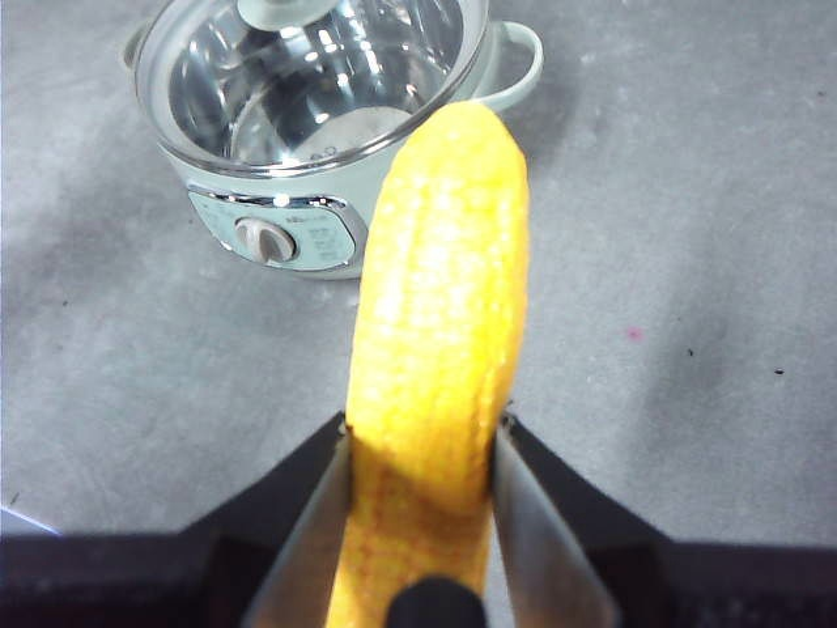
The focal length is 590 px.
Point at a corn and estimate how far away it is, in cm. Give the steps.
Position in the image: (442, 287)
Edge pixels: (352, 358), (512, 380)
Span in the image = sqrt((512 - 352)^2 + (380 - 358)^2) = 162 px
Physical span ≈ 3.2 cm
Distance = focal length * physical span / span in the image = 590 * 3.2 / 162 = 11.7 cm
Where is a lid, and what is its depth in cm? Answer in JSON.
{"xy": [242, 98], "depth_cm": 47.5}
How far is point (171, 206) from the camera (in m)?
0.522
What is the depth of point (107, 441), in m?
0.431
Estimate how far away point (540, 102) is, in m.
0.506
